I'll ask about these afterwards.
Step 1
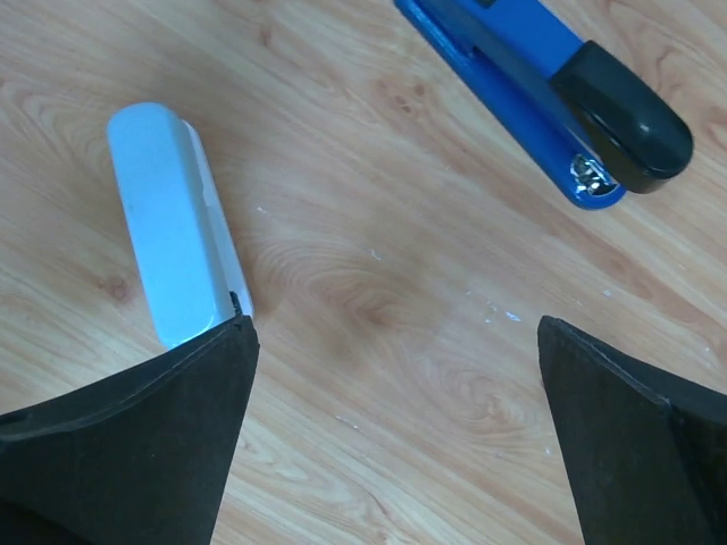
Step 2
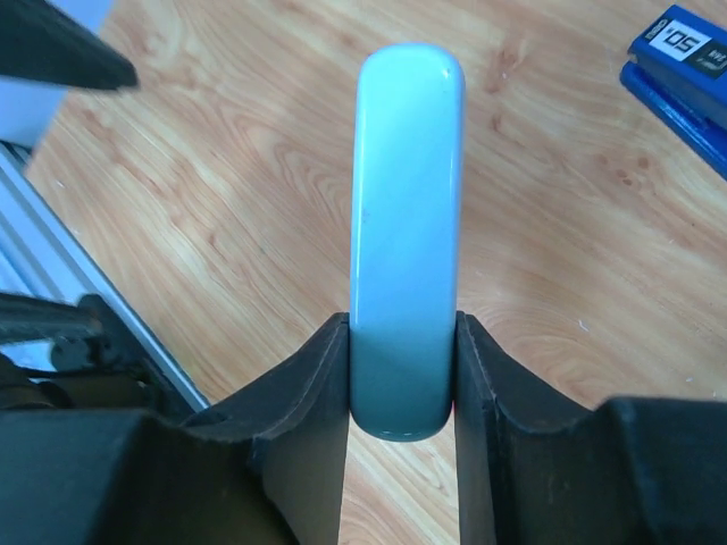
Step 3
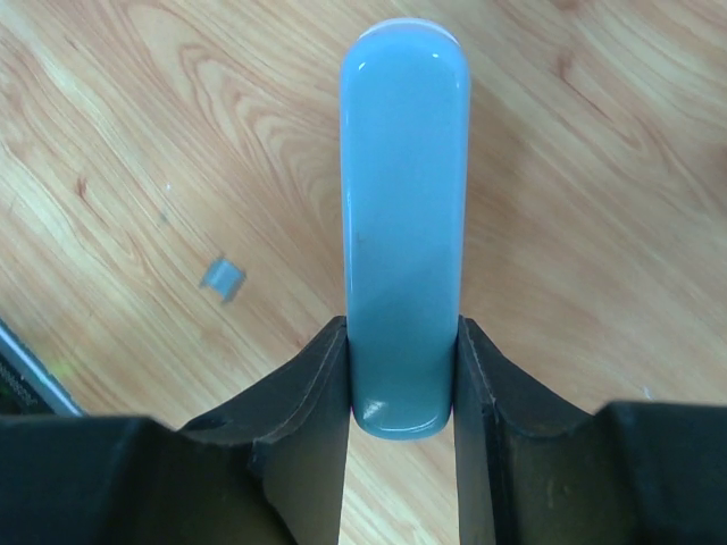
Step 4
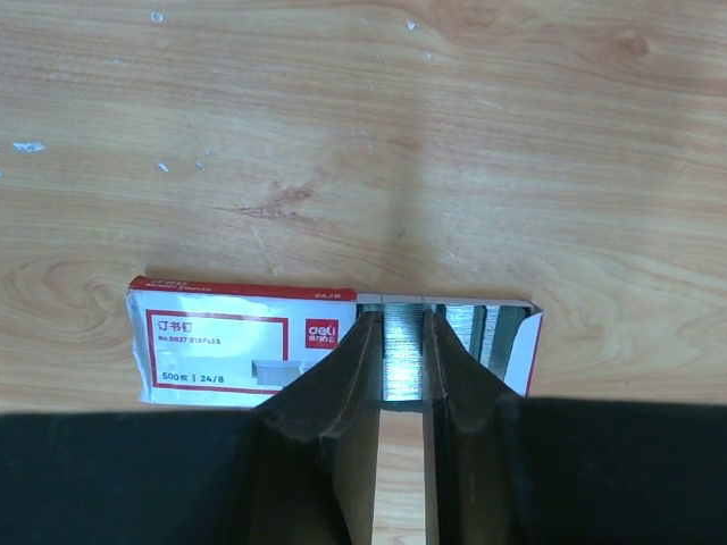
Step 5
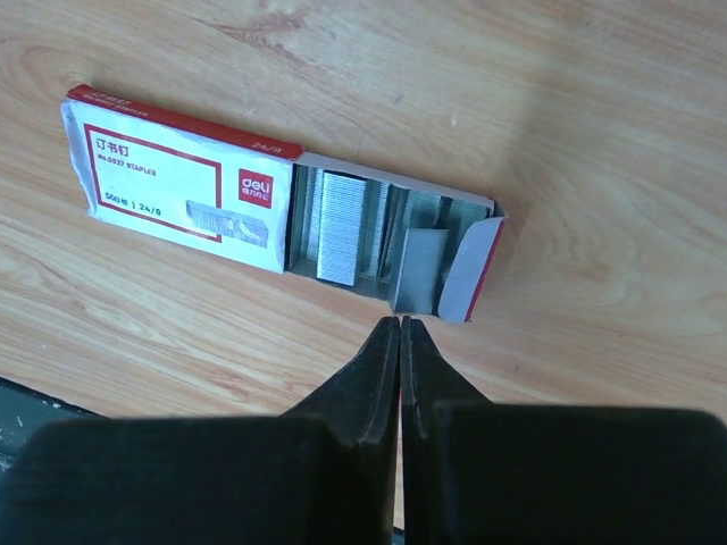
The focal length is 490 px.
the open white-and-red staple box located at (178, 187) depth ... 145 mm
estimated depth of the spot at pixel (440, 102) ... 123 mm
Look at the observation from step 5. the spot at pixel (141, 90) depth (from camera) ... 144 mm
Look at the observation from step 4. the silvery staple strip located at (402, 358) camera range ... 153 mm
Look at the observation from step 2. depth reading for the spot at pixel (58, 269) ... 425 mm
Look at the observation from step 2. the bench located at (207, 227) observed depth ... 355 mm
